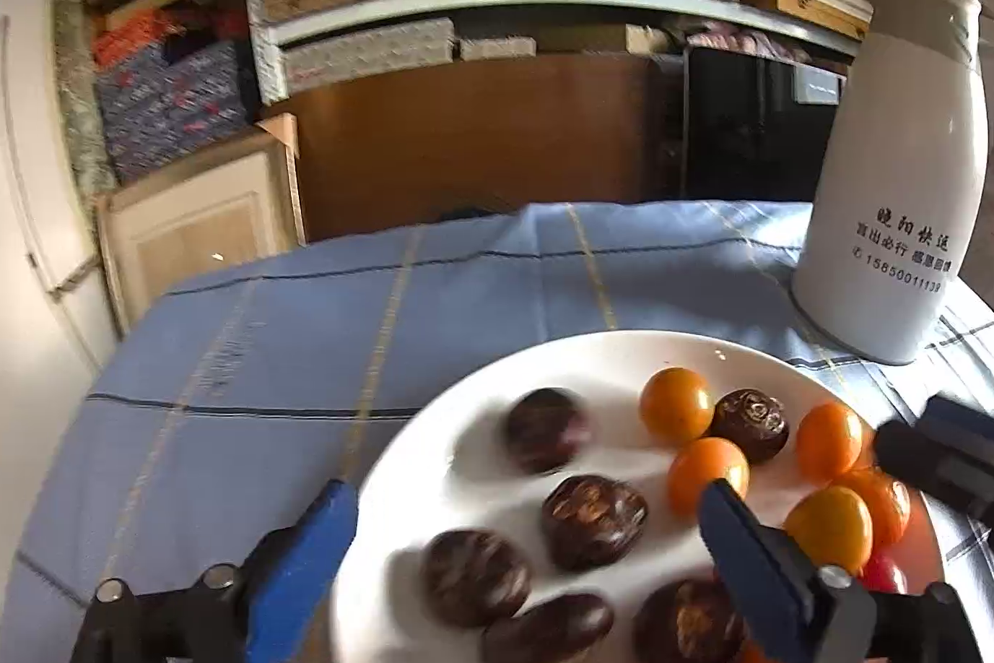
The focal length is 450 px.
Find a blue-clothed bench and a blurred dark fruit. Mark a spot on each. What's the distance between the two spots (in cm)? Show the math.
Blue-clothed bench: at (245, 359), depth ~ 28.8 cm
Blurred dark fruit: at (546, 429), depth ~ 19.1 cm
Difference in the image plane ~ 22.3 cm
Depth difference = 28.8 - 19.1 = 9.7 cm
Distance = sqrt(difference in the image plane**2 + depth difference**2) = sqrt(22.3**2 + 9.7**2) = 24.3 cm
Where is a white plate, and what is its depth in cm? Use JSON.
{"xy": [404, 489], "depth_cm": 17.5}
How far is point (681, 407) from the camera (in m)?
0.194
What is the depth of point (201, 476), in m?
0.208
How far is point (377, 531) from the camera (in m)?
0.158
